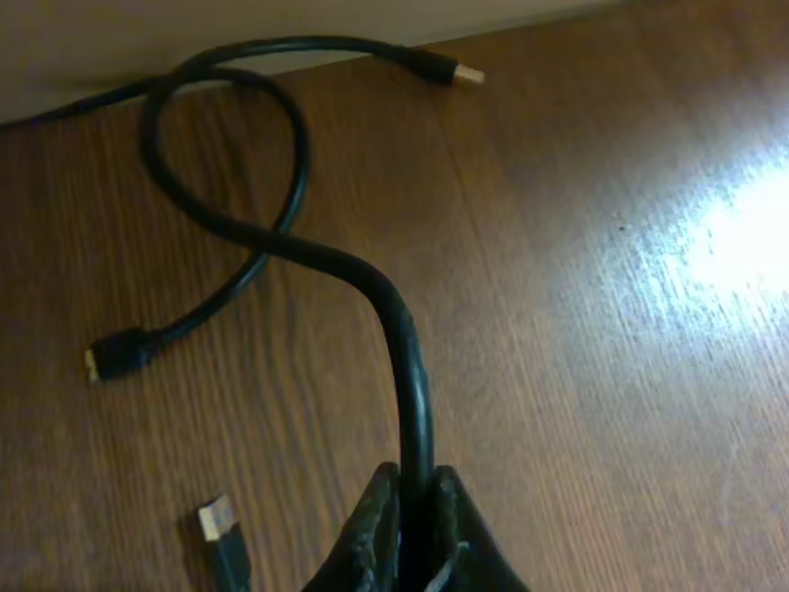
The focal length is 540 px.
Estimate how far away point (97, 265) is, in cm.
21.5
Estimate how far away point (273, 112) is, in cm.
23.7
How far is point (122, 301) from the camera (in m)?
0.212
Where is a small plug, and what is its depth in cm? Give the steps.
Pixel: (117, 354)
Edges: (86, 366), (152, 342)
Apparent size = sqrt((152 - 86)**2 + (366 - 342)**2) = 70 px
Real size ~ 2.7 cm
Distance = focal length * real size / apparent size = 540 * 2.7 / 70 = 20.8 cm
